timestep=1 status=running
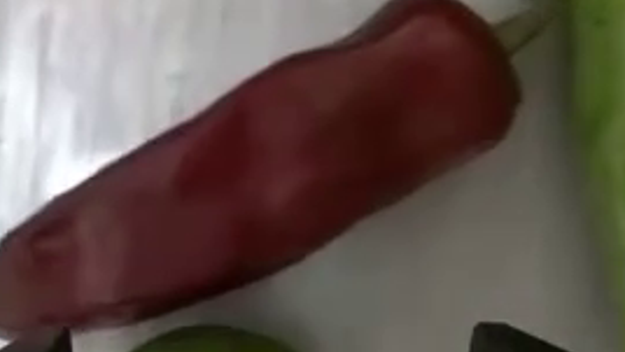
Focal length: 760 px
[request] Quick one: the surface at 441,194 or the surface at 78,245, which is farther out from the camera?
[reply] The surface at 441,194
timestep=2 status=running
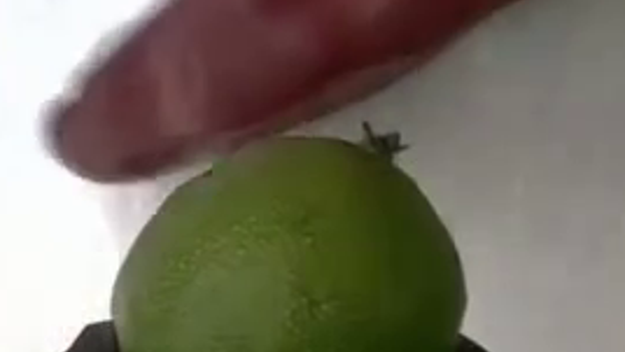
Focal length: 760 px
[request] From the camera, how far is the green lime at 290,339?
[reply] ~8.4 cm
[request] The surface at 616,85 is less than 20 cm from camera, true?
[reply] Yes
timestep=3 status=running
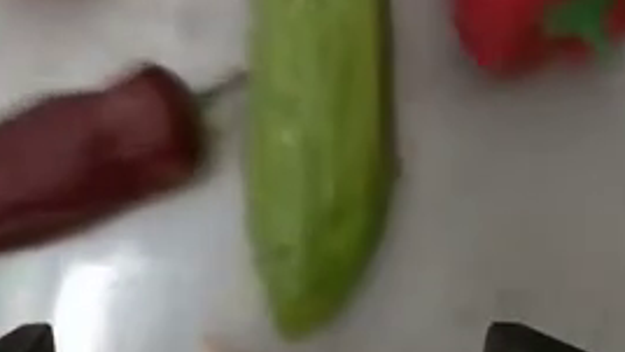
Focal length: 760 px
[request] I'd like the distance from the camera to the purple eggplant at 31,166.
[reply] ~21.4 cm
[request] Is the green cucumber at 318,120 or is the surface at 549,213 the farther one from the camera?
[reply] The surface at 549,213
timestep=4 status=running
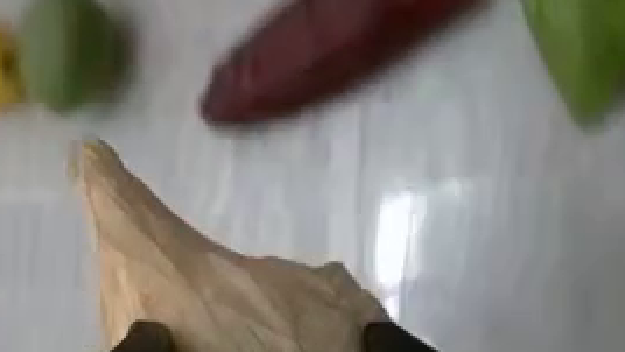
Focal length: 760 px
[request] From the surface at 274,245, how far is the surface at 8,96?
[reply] ~15.1 cm
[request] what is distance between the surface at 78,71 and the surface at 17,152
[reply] ~7.8 cm
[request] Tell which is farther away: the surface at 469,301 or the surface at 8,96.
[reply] The surface at 8,96
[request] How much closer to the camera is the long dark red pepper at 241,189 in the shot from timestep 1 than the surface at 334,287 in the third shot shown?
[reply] 8.1 cm
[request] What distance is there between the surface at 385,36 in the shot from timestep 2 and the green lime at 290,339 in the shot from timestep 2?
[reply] ~6.8 cm
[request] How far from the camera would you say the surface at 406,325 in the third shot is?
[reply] ~24.4 cm
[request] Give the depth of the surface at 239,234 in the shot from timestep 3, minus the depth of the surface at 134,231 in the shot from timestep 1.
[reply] 10.6 cm
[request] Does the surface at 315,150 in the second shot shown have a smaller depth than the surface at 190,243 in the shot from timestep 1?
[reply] Yes
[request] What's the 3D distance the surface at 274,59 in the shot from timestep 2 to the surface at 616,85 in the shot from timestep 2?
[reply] ~7.3 cm
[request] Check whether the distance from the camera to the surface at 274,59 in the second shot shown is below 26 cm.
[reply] Yes
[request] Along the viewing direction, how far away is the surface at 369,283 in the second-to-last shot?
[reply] ~24.6 cm
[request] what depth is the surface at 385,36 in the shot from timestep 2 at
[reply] ~13.5 cm
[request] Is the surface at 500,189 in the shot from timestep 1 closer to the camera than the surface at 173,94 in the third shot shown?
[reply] Yes
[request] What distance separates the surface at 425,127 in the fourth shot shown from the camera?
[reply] ~30.5 cm
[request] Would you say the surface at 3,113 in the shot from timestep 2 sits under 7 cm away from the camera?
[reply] No
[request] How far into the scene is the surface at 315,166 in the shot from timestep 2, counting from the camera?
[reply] ~9.6 cm
